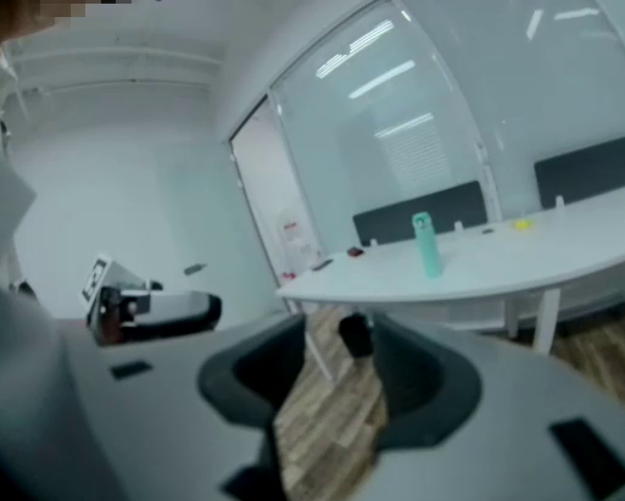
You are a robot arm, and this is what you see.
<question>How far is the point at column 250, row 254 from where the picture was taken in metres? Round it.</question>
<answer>2.1 metres</answer>
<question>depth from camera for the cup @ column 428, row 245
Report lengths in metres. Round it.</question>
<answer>0.5 metres</answer>
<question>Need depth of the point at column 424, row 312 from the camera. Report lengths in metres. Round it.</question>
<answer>1.2 metres</answer>
